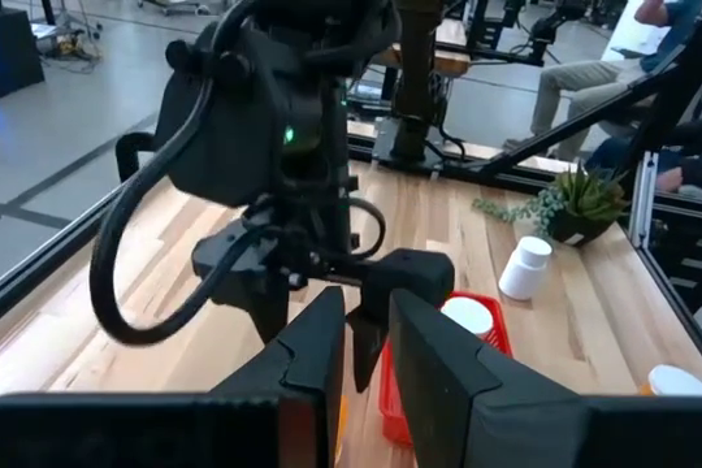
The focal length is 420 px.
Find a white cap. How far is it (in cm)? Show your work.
Location: (672, 382)
Edges: (649, 380), (698, 380)
Size in pixels = 698 − 649 = 49 px
True size ≈ 4.2 cm
Depth = focal length × true size ÷ size in pixels = 420 × 4.2 ÷ 49 = 36.0 cm
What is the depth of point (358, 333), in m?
0.266
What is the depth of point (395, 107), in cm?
69.4
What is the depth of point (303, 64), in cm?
21.3
